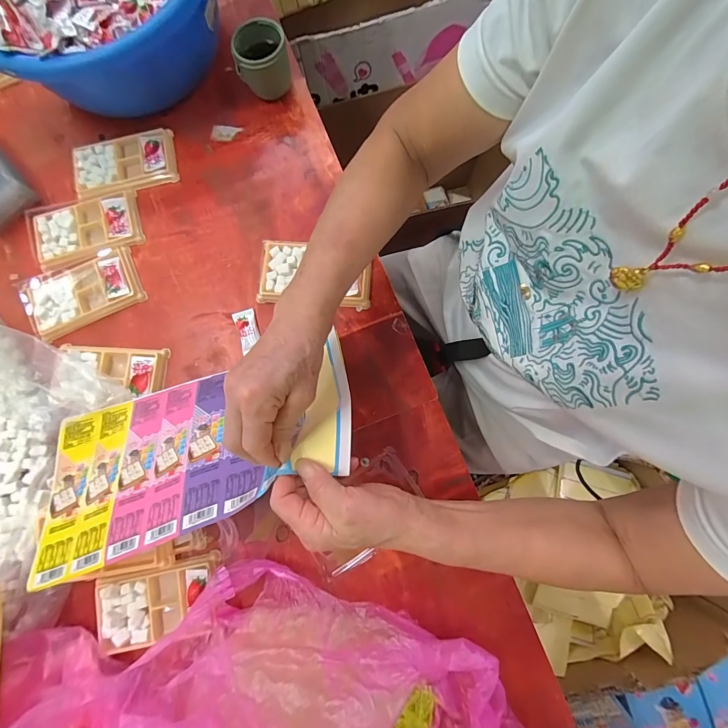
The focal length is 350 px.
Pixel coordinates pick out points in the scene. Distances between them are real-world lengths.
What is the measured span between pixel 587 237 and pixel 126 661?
0.584 meters

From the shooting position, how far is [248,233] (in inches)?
17.79

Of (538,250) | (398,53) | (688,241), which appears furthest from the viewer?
(398,53)

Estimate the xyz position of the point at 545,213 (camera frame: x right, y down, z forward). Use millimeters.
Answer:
(125, -103, 239)

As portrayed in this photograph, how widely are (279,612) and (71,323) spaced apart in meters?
0.420

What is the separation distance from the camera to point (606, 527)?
29.4 cm

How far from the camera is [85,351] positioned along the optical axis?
42.5cm

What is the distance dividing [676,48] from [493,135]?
0.128m

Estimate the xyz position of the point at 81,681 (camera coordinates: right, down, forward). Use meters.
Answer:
(-0.273, 0.307, 0.335)

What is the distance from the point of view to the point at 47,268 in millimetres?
451

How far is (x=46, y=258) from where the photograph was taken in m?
0.453

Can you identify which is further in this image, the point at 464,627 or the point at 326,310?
the point at 464,627

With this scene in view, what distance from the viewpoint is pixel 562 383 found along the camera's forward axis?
262mm

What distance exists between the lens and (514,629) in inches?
14.40

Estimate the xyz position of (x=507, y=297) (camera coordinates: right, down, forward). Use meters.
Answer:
(0.131, -0.061, 0.318)

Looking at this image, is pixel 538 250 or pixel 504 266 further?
pixel 504 266

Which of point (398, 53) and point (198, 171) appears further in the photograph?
point (398, 53)

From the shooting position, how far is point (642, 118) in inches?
7.08

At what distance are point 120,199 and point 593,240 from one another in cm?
54.7

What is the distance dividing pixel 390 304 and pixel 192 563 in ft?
1.213

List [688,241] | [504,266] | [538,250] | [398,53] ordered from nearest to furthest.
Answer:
[688,241] → [538,250] → [504,266] → [398,53]

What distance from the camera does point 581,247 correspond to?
24.0 centimetres

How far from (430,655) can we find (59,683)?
15.01 inches
